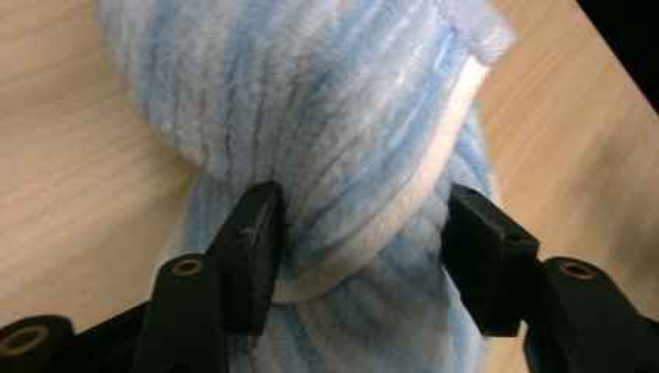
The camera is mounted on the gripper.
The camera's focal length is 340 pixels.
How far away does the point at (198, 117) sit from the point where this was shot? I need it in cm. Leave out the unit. 9.4
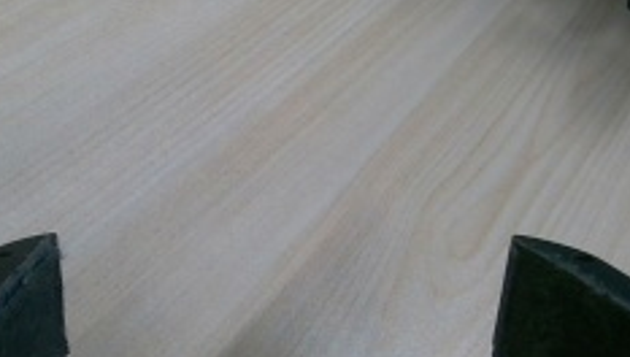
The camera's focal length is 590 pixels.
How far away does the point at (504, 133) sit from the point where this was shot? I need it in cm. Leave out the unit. 20.7
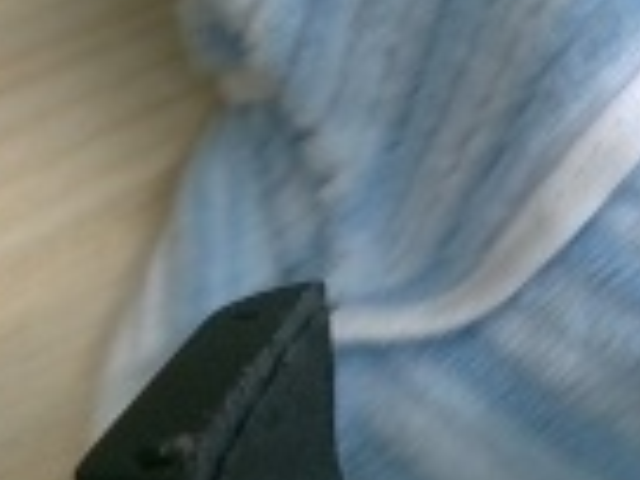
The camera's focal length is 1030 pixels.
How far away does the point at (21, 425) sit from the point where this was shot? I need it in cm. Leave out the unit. 15.1
